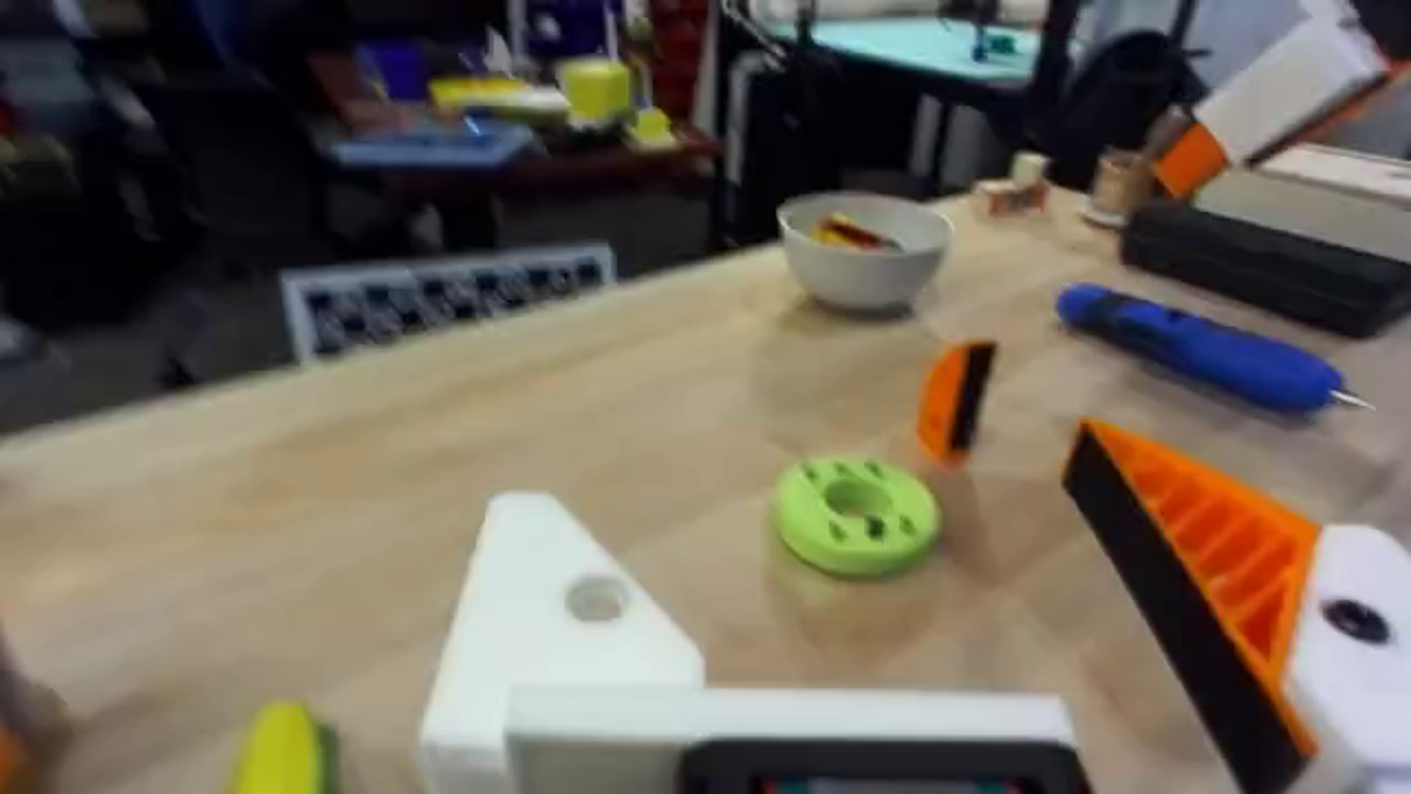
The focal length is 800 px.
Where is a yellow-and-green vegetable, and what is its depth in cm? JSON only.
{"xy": [283, 753], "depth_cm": 29.7}
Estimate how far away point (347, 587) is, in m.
0.407
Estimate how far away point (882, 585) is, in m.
0.418
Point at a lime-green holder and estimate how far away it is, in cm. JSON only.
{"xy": [858, 512], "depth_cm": 46.3}
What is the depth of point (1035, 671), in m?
0.373
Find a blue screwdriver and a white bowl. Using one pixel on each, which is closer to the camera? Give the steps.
Blue screwdriver: pixel (1202, 349), depth ≈ 59.4 cm
White bowl: pixel (865, 248), depth ≈ 70.5 cm
Comparison: 59.4 < 70.5
Closer: blue screwdriver
